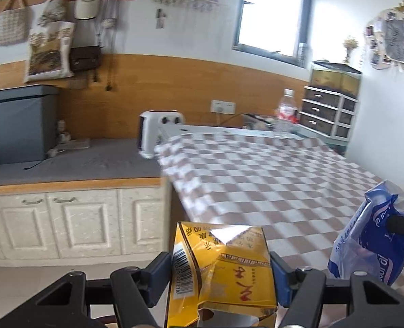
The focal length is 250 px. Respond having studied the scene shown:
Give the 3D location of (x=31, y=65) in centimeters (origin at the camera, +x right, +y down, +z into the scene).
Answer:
(-98.7, -60.9, 115.5)

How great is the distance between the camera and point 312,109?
1525 millimetres

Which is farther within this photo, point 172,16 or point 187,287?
point 172,16

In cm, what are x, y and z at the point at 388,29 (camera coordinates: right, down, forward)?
(110.3, -89.3, 108.5)

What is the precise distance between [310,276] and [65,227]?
4.067ft

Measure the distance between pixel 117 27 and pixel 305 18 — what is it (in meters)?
1.472

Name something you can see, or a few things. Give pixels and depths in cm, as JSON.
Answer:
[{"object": "crumpled yellow carton", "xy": [222, 277], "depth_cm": 10.6}, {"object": "wrapper", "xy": [372, 243], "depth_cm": 20.4}]

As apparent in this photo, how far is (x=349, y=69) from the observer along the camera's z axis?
131.0 centimetres

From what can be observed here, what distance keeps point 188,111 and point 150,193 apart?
0.715m

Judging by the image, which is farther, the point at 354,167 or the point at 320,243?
the point at 354,167

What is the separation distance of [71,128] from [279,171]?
132.3cm

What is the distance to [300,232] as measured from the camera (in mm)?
369

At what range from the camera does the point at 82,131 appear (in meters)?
1.476

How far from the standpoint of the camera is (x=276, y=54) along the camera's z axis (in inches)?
69.83

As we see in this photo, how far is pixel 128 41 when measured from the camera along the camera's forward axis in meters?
1.395

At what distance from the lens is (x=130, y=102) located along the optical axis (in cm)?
152.4

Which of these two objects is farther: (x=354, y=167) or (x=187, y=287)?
(x=354, y=167)

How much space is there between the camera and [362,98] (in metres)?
1.363
